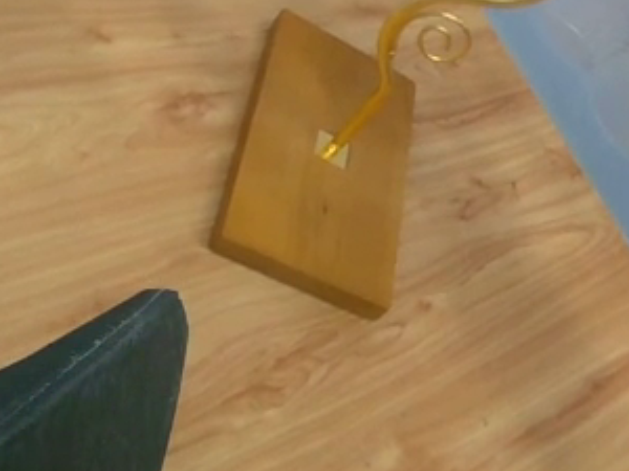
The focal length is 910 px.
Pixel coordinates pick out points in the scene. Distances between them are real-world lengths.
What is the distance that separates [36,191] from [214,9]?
0.700 ft

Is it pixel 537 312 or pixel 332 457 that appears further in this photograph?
pixel 537 312

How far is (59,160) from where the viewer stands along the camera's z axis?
0.533 meters

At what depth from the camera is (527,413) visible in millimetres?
623

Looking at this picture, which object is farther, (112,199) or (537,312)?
(537,312)

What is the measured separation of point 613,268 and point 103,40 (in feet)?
1.471

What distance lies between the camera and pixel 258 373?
532 mm

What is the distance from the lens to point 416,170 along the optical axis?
2.246ft

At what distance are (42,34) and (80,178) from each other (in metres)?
0.102

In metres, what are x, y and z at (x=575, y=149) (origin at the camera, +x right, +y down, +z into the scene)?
(0.251, -0.082, 0.846)

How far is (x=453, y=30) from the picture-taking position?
798mm

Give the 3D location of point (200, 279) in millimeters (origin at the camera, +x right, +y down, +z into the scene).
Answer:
(-65, 25, 542)

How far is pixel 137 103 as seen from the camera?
0.580m

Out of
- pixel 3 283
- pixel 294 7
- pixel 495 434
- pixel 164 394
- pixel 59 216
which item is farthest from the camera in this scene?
pixel 294 7

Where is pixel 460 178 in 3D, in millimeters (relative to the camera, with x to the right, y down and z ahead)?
(116, -45, 707)

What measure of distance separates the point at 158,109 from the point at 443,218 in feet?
0.737

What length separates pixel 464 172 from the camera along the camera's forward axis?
28.05 inches

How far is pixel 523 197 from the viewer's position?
2.413 feet

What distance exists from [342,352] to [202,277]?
9.9cm

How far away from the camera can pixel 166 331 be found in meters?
0.144

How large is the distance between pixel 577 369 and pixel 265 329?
0.261m

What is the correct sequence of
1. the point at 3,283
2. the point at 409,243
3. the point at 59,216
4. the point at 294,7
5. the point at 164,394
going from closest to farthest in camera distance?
the point at 164,394
the point at 3,283
the point at 59,216
the point at 409,243
the point at 294,7

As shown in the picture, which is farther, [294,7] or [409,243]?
[294,7]
